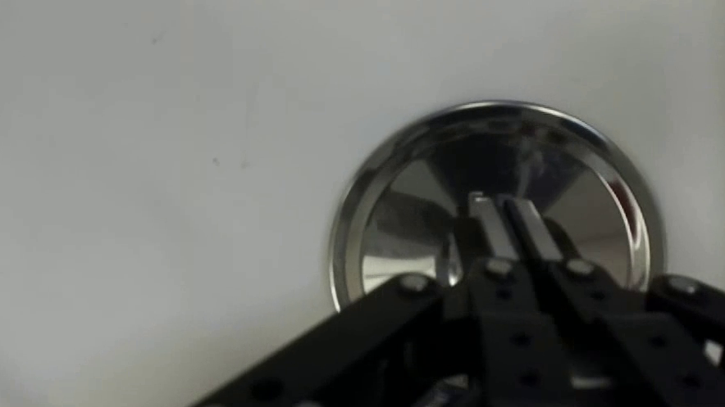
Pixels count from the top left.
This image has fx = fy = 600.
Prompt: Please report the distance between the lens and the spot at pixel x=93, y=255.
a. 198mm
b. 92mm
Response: a. 198mm

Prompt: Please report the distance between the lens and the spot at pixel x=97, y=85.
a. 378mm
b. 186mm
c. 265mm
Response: b. 186mm

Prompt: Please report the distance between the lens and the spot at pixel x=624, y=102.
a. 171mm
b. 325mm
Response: a. 171mm

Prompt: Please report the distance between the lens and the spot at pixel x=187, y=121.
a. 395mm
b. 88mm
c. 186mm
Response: c. 186mm

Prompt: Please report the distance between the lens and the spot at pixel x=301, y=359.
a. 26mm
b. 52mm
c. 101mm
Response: c. 101mm

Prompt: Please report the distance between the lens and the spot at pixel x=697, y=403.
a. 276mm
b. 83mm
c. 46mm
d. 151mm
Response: b. 83mm

